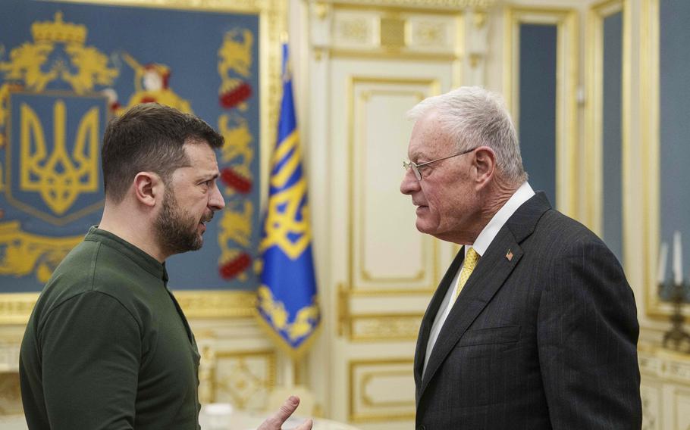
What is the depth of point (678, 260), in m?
4.133
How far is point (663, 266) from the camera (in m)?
4.262
